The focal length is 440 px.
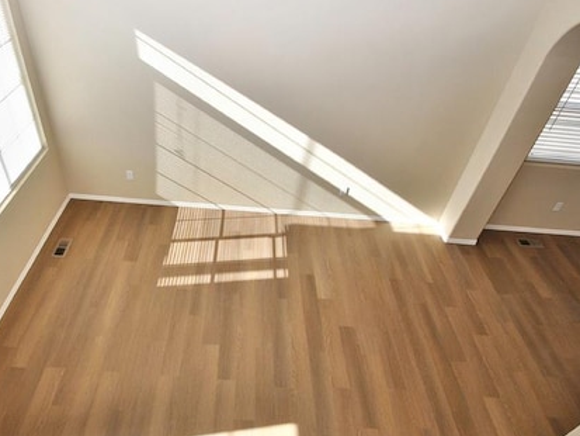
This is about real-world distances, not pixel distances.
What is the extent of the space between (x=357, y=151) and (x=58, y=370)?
3529mm

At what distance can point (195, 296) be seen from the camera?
13.4 ft

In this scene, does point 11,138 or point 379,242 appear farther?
point 379,242

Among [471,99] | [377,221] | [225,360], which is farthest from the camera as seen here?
[377,221]

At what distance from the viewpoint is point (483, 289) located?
4691 mm

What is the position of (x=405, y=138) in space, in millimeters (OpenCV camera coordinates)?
(1139, -795, 4717)

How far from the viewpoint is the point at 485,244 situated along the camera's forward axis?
17.3 feet

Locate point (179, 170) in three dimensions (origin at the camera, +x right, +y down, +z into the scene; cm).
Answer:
(-126, -53, 485)

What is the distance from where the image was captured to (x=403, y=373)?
3735 mm

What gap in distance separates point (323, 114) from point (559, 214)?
299 centimetres

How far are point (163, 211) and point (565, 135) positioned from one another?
169 inches

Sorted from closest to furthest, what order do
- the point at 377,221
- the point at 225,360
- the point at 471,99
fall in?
the point at 225,360
the point at 471,99
the point at 377,221

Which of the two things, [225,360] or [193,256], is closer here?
[225,360]

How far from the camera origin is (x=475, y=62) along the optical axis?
4.27 m

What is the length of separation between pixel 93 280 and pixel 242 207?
190cm

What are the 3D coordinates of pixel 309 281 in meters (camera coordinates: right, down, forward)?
(0.18, 0.65, 4.44)

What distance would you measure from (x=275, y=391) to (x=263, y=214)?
2.28m

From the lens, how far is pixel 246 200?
5137 mm

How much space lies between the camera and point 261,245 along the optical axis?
15.7 ft

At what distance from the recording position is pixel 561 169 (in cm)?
507

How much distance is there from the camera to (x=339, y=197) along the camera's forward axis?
513 centimetres

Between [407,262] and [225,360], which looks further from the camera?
[407,262]

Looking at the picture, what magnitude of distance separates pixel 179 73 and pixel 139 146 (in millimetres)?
955
